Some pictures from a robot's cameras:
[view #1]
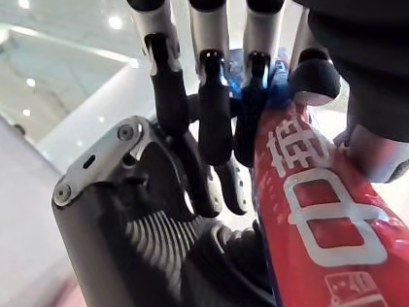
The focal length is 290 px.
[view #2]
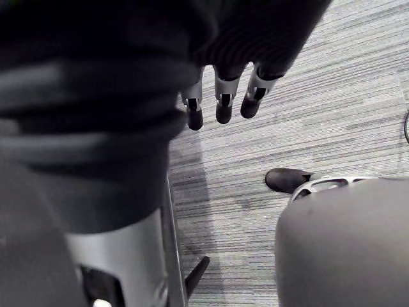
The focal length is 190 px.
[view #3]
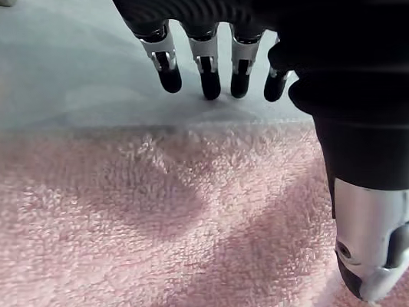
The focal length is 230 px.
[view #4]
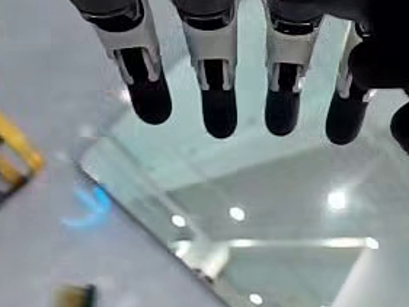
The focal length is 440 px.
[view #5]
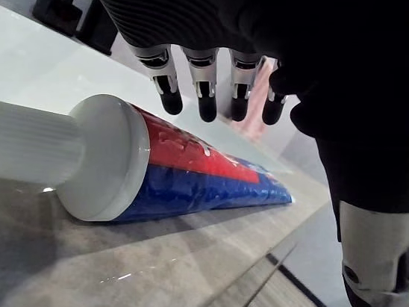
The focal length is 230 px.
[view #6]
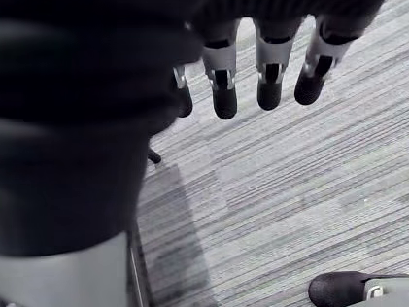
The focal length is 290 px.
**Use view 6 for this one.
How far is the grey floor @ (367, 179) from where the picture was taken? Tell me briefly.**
The depth of the grey floor @ (367, 179) is 21.9 inches.

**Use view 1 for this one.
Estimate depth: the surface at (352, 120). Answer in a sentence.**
Along the camera's viewing axis, the surface at (352, 120) is 4.0 inches out.

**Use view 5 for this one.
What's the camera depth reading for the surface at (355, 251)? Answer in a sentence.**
Seen from the camera, the surface at (355, 251) lies at a depth of 3.1 inches.

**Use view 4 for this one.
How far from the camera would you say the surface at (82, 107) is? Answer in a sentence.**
The distance between the lens and the surface at (82, 107) is 21.6 inches.

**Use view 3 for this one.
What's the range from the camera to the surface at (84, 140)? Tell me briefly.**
The surface at (84, 140) is at a depth of 5.0 inches.

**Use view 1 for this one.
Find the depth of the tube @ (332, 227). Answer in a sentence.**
The estimated depth of the tube @ (332, 227) from the camera is 3.3 inches.

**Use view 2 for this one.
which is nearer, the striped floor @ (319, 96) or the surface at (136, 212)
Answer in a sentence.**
Between the surface at (136, 212) and the striped floor @ (319, 96), the nearer to the camera turns out to be the surface at (136, 212).

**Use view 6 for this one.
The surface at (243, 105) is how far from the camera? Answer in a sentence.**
Judging by eye, the surface at (243, 105) is 29.9 inches from the camera.

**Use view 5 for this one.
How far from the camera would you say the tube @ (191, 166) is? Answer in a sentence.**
From where the picture was taken, the tube @ (191, 166) is about 4.1 inches away.

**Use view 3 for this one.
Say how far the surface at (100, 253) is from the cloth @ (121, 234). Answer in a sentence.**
The estimated distance from the cloth @ (121, 234) to the surface at (100, 253) is 0.5 inches.

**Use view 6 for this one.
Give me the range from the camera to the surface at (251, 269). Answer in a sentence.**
Seen from the camera, the surface at (251, 269) lies at a depth of 23.3 inches.

